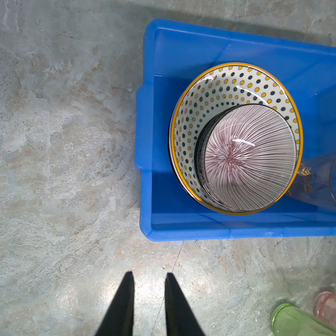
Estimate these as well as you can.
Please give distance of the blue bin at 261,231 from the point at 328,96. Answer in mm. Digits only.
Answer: 294
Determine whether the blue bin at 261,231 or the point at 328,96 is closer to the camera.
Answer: blue bin at 261,231
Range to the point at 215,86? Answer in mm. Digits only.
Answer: 298
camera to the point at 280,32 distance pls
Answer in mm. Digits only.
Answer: 394
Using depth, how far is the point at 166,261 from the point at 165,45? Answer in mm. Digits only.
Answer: 299
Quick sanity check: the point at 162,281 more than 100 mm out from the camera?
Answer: Yes.
